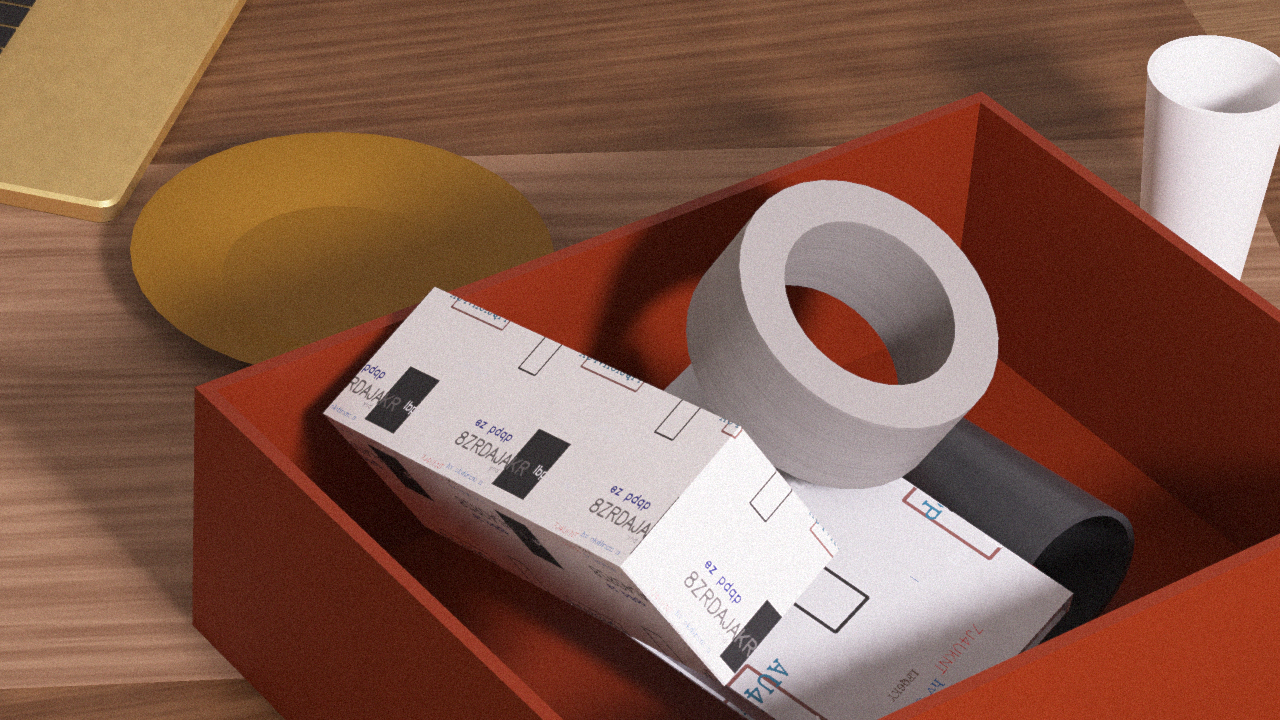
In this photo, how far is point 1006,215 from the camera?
6.438ft

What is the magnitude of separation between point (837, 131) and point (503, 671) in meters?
0.576

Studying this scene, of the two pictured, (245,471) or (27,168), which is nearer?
(245,471)

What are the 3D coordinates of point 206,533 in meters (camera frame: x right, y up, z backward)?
(-0.171, -0.068, -1.786)

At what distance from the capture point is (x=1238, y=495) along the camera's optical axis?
189.4 centimetres

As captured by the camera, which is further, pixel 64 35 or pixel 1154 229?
pixel 64 35

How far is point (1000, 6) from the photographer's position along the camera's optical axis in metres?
2.243

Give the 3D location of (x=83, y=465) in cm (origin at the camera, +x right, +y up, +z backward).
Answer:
(-23.3, -4.4, -190.2)

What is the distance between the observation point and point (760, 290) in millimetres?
1767

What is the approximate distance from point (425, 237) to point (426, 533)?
0.211 m

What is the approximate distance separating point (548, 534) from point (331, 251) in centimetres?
40.4

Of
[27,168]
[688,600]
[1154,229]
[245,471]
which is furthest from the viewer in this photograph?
[27,168]

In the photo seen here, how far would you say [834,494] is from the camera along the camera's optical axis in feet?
5.922

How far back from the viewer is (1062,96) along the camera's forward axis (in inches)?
85.87

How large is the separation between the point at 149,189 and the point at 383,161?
0.107 meters

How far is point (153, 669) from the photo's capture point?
5.909 ft

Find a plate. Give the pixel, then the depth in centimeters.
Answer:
(322, 237), 203.9 centimeters

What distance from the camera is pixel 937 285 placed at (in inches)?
71.40
